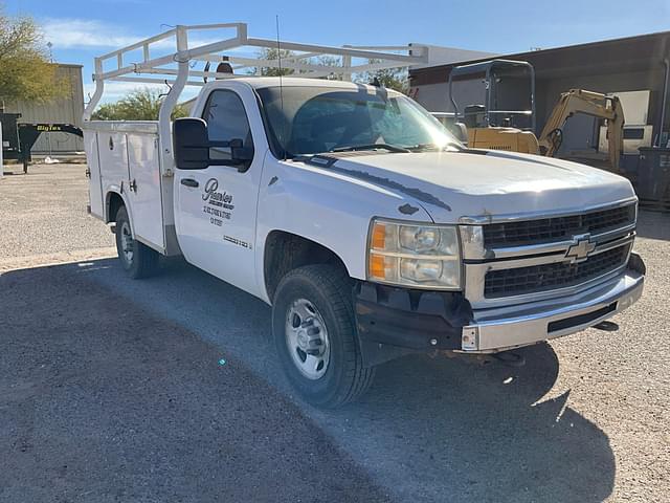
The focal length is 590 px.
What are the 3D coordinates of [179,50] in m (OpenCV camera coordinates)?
(-1.44, -1.85, 5.48)

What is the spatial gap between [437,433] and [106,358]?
8.68ft

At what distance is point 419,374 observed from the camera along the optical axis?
435 cm

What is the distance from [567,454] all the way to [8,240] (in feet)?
29.7

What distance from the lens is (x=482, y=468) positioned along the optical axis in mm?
3195

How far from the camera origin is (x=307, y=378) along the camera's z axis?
3.90 meters

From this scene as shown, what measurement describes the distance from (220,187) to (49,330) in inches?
83.5

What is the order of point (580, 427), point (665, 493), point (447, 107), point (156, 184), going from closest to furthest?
1. point (665, 493)
2. point (580, 427)
3. point (156, 184)
4. point (447, 107)

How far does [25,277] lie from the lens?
7.16 meters

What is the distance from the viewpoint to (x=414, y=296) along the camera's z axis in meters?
3.13

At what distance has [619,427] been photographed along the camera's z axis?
3.62 metres

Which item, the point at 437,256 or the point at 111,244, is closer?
the point at 437,256

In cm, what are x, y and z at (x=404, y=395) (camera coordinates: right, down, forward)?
(47, 98, 402)

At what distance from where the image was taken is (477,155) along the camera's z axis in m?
4.39

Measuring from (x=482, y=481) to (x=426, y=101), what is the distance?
2208cm

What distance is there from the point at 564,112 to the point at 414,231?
1119cm

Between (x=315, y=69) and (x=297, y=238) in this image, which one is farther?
(x=315, y=69)

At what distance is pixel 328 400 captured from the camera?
146 inches

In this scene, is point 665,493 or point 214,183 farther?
point 214,183

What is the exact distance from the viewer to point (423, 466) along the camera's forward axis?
10.5ft

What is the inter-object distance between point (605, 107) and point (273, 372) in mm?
11964

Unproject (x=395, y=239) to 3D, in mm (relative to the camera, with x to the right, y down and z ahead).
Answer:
(316, -63, 3113)

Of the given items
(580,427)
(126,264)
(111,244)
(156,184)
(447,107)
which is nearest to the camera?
(580,427)
